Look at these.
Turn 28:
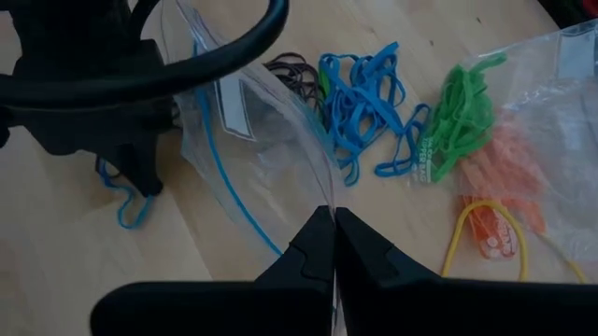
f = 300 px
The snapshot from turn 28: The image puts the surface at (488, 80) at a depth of 0.279 m.
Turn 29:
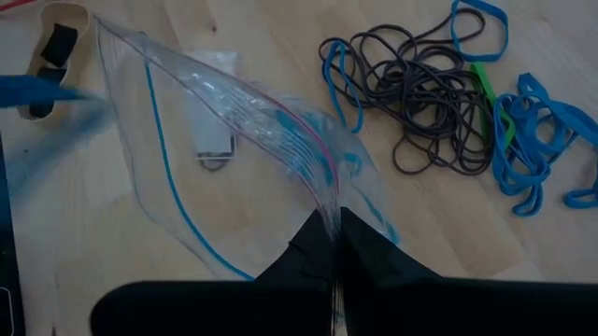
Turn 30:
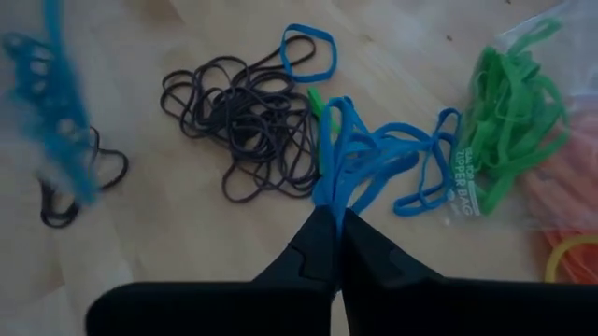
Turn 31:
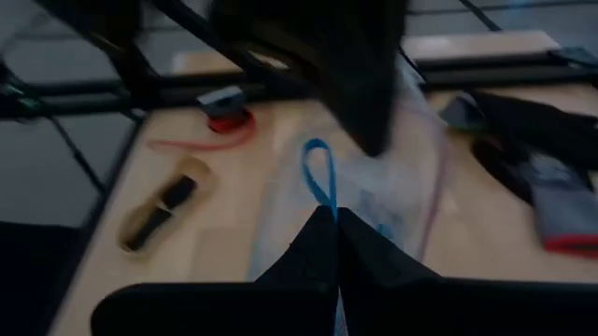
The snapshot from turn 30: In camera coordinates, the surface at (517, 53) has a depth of 0.199 m.
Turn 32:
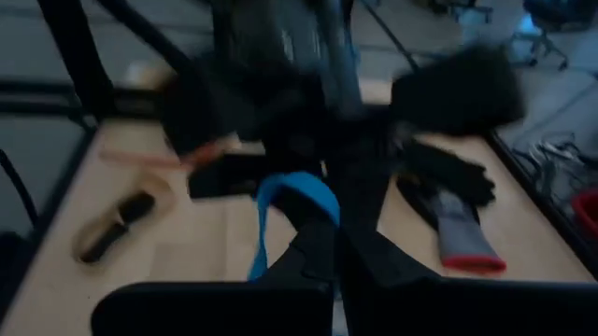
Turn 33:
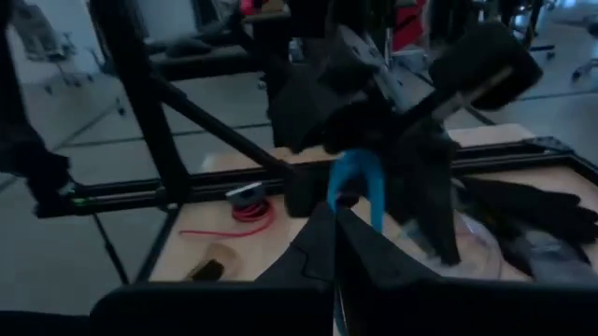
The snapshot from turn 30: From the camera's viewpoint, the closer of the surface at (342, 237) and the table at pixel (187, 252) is the surface at (342, 237).
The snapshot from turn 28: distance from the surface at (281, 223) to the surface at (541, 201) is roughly 0.232 m
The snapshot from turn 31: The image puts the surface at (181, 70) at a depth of 0.571 m.
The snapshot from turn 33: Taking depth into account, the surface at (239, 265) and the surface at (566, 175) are 0.585 m apart.
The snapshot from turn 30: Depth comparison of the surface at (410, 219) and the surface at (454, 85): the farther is the surface at (454, 85).
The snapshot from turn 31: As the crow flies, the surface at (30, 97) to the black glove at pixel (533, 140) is 0.759 m.
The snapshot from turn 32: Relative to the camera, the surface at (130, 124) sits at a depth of 0.496 m.
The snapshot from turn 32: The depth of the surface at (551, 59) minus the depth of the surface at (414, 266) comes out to 2.977 m.
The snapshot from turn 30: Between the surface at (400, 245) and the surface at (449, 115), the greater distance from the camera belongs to the surface at (449, 115).
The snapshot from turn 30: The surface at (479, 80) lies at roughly 0.206 m from the camera.
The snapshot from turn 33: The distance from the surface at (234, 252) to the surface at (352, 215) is 0.377 m.
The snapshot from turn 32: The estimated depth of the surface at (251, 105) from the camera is 0.114 m.
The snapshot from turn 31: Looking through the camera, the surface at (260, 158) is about 0.415 m away.
